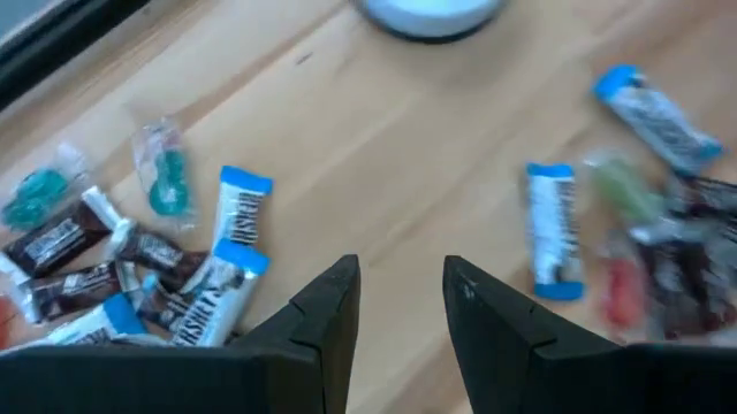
the blue-white wrapper at (684, 145) depth from viewpoint = 0.255 m
lateral correction for the blue-white wrapper at (684, 145) = 0.206 m to the right
tool-frame up/down offset to the blue-white wrapper at (684, 145) = 0.011 m up
